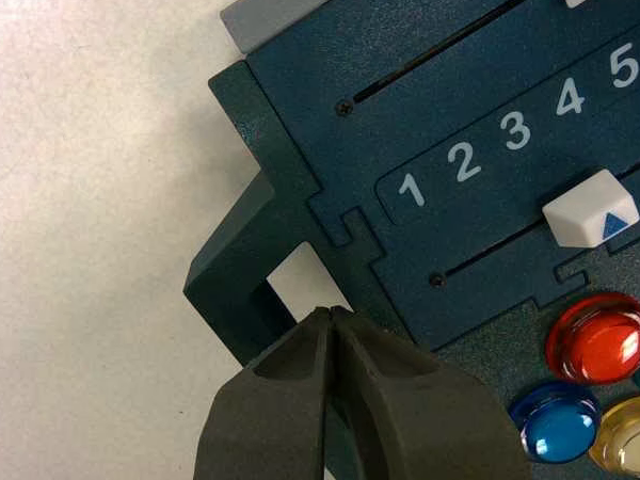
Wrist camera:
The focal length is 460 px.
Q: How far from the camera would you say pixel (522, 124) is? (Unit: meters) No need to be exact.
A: 0.12 m
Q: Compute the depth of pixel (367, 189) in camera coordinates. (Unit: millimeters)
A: 126 mm
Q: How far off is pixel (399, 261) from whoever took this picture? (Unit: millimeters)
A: 135 mm
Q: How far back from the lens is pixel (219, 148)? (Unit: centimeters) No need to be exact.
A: 20 cm
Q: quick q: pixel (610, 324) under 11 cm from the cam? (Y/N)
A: N
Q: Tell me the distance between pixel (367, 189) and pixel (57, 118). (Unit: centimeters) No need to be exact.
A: 14 cm
